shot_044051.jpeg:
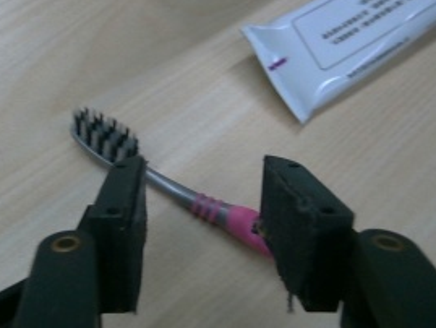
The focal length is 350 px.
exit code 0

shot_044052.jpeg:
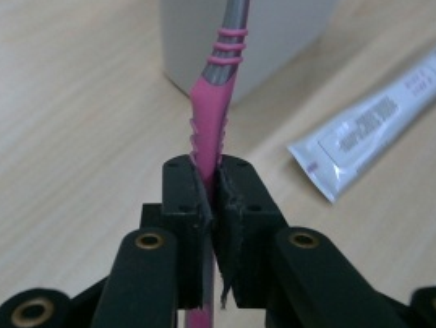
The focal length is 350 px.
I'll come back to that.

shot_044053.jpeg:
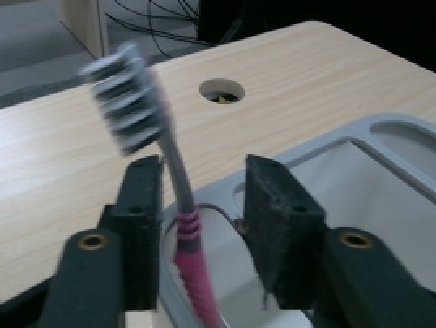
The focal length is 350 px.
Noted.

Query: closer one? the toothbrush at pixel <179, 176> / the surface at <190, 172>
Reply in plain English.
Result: The toothbrush at pixel <179, 176> sits closer.
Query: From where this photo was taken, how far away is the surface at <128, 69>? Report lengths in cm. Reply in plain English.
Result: It's about 10.2 cm away.
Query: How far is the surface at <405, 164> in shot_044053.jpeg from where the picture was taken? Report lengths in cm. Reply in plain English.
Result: Roughly 15.4 cm.
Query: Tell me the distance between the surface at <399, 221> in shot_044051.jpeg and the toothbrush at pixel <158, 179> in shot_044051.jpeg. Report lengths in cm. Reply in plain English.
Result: About 9.3 cm, straight-line.
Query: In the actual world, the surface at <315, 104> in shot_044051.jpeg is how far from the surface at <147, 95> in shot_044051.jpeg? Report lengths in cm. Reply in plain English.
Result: It's about 7.0 cm.
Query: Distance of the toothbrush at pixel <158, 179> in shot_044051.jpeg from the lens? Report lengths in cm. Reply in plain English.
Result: It's roughly 13.4 cm from the lens.
